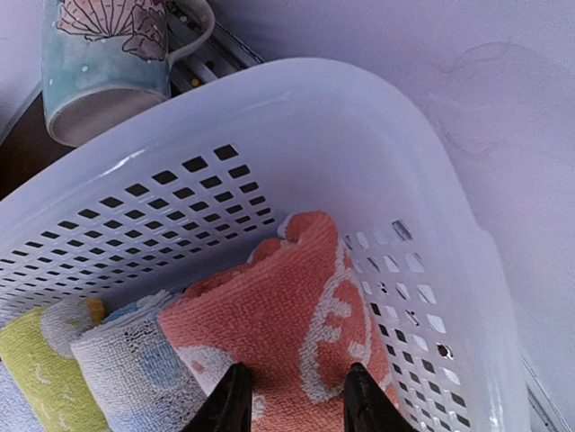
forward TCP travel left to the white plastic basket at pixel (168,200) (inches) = 1.2
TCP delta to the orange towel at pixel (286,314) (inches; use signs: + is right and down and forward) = [-0.1, -0.9, 0.2]
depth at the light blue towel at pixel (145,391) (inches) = 4.0
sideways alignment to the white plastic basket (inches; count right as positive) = -1.8
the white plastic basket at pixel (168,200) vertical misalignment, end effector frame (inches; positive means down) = -2.0
